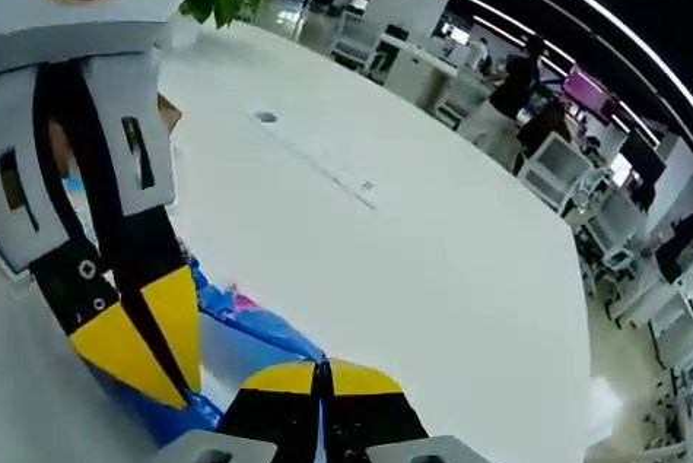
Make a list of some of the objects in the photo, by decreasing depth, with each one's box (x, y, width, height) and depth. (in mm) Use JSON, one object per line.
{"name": "white office chair", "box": [328, 10, 54, 62], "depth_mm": 2936}
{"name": "white office chair", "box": [435, 66, 57, 57], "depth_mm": 2458}
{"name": "white office chair", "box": [516, 133, 76, 80], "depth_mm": 1920}

